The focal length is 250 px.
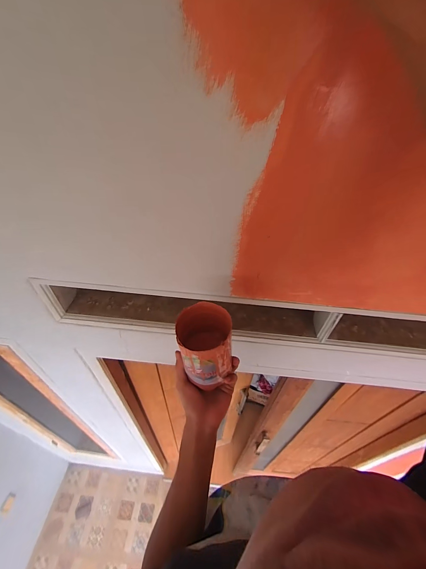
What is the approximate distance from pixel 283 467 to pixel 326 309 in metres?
2.136

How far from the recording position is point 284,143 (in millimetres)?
300

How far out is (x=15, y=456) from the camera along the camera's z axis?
1629mm

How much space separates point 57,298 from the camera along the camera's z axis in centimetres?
58.9

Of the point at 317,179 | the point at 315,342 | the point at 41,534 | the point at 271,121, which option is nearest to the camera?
the point at 271,121

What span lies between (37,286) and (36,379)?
595 mm

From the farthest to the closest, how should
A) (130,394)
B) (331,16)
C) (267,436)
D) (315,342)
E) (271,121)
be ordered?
1. (267,436)
2. (130,394)
3. (315,342)
4. (271,121)
5. (331,16)

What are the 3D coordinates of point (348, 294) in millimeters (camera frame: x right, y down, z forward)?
(260, 19, 484)

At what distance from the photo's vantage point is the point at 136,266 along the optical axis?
61.3 cm

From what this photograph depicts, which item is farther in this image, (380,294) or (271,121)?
(380,294)

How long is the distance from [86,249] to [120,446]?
1802mm

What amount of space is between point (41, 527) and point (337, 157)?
2.882 m

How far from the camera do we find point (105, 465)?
194.0cm

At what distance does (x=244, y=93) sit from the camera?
270mm

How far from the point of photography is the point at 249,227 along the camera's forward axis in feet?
1.273

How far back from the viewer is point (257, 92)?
26.8 centimetres

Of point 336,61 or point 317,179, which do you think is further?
point 317,179

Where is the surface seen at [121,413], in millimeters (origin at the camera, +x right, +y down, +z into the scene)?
(-399, 560, 1097)

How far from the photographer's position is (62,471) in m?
2.072

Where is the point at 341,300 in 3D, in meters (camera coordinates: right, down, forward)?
(0.252, 0.031, 0.496)

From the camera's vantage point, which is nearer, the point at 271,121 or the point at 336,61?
the point at 336,61

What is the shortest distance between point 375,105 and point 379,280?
285 mm

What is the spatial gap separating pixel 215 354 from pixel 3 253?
48.2 cm
